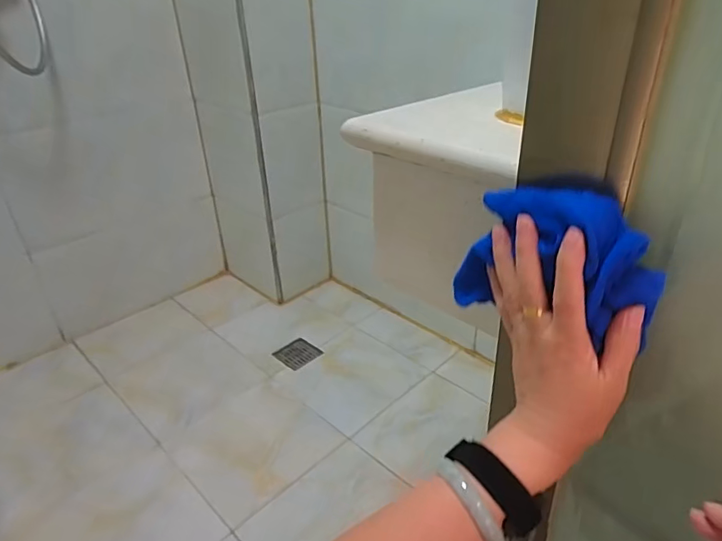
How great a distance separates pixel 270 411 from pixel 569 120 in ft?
3.637

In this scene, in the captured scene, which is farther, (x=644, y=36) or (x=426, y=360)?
(x=426, y=360)

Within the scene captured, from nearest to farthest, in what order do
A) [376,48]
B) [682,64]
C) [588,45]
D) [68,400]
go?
[682,64], [588,45], [376,48], [68,400]

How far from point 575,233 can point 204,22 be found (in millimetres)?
1574

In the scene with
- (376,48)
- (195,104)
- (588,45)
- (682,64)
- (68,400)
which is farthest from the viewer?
(195,104)

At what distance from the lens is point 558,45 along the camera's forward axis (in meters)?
0.303

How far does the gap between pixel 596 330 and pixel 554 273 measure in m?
0.048

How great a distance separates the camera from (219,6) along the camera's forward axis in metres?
1.558

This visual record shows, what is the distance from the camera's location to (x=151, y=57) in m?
1.501

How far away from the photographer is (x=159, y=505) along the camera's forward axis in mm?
1051

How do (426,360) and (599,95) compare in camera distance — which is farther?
(426,360)

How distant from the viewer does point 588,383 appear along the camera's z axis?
32.0cm

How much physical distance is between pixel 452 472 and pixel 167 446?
1041 millimetres

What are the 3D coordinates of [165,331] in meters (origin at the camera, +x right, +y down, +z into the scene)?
(-0.617, 0.194, 1.633)

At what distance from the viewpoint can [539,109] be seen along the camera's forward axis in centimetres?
32.9

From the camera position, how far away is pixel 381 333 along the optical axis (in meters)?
1.528

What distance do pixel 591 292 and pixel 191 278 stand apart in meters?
1.759

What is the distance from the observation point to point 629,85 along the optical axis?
0.924ft

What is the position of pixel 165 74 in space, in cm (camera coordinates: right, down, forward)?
(-58.7, -59.2, 155.5)

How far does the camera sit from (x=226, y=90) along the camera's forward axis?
166.6 centimetres

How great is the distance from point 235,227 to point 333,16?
3.013 feet

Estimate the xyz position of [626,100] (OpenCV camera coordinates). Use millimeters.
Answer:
(155, -99, 286)

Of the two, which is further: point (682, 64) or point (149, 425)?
point (149, 425)
